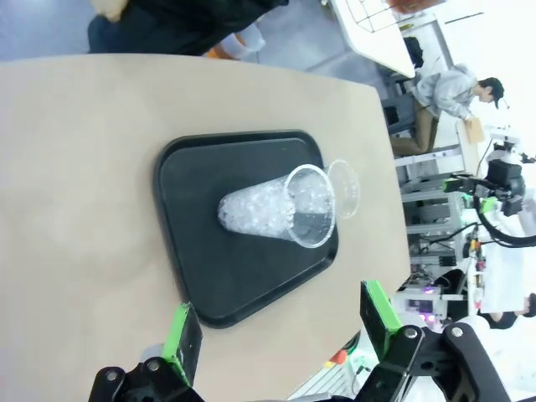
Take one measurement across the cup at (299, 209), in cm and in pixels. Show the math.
Actual span ~ 13.3 cm
Edges: (240, 233), (334, 196)
Span in pixels = sqrt((334 - 240)**2 + (233 - 196)**2) = 101 px
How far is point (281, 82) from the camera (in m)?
0.549
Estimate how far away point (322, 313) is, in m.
0.565
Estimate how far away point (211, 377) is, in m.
0.383
